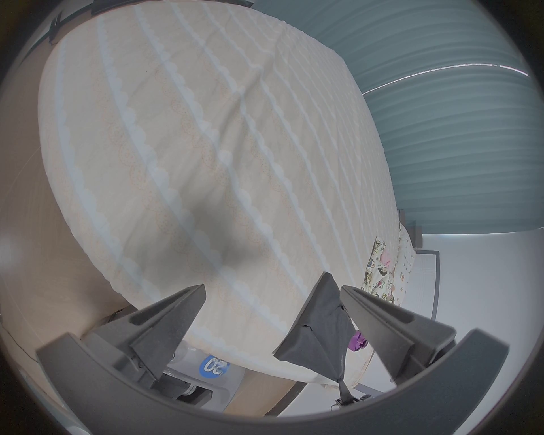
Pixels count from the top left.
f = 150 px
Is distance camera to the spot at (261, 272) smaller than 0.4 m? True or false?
true
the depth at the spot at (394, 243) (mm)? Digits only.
932
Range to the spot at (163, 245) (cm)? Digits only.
12.5
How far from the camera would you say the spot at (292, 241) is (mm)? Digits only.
235
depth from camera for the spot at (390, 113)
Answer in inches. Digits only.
35.6
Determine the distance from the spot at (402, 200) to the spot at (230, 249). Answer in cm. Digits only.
193.3
